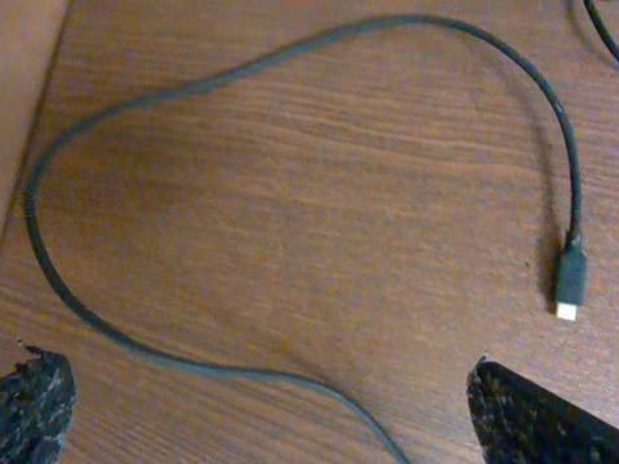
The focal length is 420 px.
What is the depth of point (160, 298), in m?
0.208
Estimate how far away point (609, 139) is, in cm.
20.3
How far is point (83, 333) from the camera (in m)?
0.208
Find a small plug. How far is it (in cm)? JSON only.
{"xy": [573, 258], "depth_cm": 19.3}
